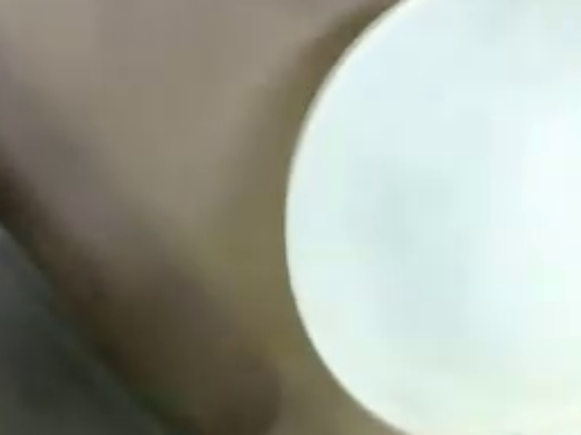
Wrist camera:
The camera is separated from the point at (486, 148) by two hundred four millimetres.
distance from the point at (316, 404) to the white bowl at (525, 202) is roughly eighty millimetres
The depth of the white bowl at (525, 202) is two hundred eleven millimetres.
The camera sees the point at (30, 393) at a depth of two hundred millimetres.
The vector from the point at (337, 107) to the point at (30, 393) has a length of one hundred five millimetres.
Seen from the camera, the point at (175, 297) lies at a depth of two hundred twelve millimetres.
